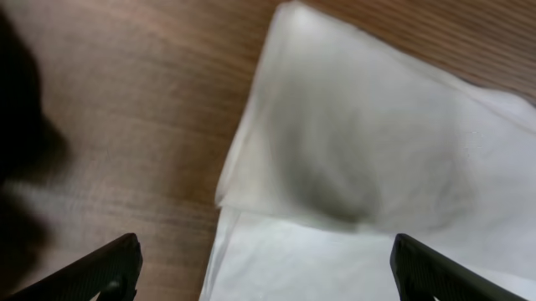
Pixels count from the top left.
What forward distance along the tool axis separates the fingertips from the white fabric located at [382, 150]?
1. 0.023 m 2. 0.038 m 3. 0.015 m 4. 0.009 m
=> 2. 0.038 m
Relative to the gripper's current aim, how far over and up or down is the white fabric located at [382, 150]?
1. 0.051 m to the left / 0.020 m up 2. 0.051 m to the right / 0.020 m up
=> 2. 0.051 m to the right / 0.020 m up
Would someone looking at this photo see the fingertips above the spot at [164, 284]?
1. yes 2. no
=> 1. yes
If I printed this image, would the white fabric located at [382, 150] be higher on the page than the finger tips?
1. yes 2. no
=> 1. yes
